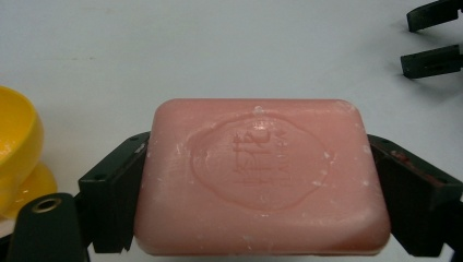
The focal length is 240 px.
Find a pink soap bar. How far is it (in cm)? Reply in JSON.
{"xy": [261, 186], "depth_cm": 7.1}
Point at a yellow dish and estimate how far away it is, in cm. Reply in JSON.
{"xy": [18, 114], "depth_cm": 12.1}
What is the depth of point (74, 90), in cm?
18.8
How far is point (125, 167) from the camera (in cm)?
7.1
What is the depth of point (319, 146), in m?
0.08
